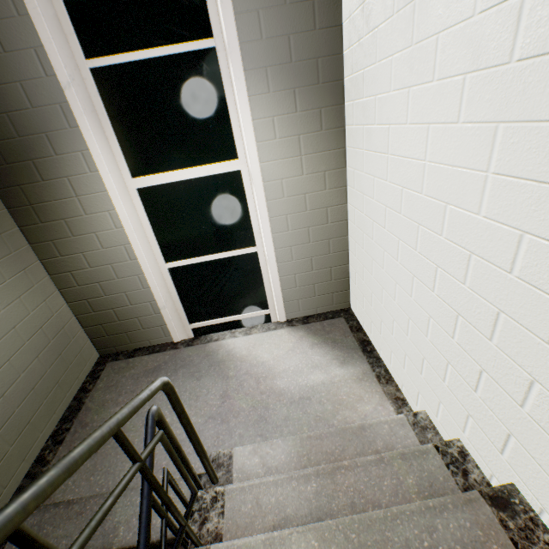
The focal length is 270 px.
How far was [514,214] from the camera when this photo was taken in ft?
3.14

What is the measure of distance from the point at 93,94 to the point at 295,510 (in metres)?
3.15

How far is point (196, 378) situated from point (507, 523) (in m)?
2.31

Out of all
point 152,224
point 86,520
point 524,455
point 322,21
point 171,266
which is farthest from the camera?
point 171,266

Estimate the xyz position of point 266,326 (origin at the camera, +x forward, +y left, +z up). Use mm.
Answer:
(3203, 95, -606)

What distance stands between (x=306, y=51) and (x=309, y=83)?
206 millimetres

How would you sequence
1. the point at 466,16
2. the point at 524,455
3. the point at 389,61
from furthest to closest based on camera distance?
the point at 389,61 > the point at 524,455 > the point at 466,16

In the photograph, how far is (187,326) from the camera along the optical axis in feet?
11.0

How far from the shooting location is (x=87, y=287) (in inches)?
110

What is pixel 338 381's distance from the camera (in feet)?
7.88

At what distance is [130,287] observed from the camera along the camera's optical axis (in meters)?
2.85

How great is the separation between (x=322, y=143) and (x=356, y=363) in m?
2.00

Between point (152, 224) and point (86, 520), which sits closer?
point (86, 520)

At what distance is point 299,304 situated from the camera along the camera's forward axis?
10.4 feet

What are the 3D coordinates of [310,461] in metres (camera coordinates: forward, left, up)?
(1.72, -0.23, -1.17)

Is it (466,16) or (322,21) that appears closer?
(466,16)

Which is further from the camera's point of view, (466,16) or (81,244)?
(81,244)

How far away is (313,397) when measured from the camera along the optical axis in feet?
7.55

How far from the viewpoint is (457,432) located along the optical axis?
1547 mm

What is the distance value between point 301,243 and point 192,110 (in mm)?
1531

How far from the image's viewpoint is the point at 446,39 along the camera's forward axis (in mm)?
1104

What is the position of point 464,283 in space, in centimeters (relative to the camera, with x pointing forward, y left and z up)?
(127, -88, -4)

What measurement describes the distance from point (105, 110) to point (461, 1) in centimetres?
245
